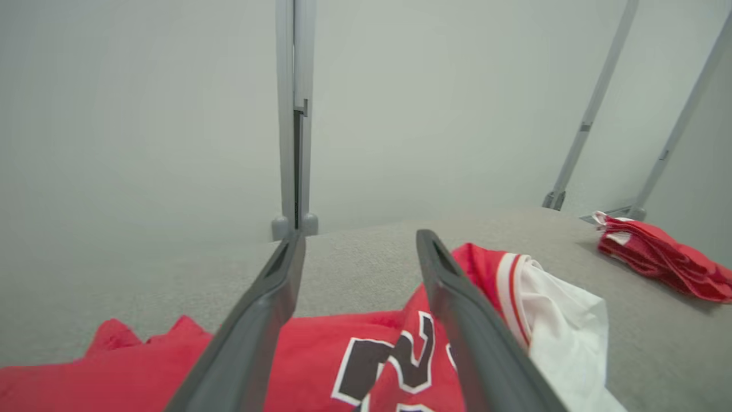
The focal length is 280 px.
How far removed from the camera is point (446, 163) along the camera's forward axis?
81.1 centimetres

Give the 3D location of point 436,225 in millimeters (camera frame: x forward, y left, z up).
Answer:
(450, -113, -11)

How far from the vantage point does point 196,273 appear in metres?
0.29

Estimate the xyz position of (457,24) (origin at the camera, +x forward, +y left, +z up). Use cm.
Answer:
(62.9, -20.8, 44.2)

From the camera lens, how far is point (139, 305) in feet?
0.79

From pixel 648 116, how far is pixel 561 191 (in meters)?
0.48

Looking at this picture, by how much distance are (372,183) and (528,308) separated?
1.895 ft

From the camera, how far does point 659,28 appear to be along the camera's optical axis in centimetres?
87.3

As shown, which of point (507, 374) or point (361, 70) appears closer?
point (507, 374)

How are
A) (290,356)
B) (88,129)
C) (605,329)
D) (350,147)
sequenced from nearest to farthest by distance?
(290,356) → (605,329) → (88,129) → (350,147)

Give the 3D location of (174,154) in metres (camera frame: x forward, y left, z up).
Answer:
(0.520, 0.359, 0.121)

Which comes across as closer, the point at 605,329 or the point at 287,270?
the point at 287,270

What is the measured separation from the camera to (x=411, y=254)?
353 millimetres

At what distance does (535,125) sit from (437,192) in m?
0.40

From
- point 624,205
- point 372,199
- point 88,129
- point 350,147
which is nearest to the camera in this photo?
point 88,129

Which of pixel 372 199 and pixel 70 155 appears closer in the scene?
pixel 70 155

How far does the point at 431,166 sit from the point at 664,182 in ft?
3.24

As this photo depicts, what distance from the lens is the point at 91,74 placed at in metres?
0.42

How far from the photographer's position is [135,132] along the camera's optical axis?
0.48 metres

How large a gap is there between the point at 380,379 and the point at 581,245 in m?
0.44

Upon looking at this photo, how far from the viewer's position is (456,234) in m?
0.42

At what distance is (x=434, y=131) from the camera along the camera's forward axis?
74.3 cm

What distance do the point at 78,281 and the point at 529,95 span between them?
1.04 metres
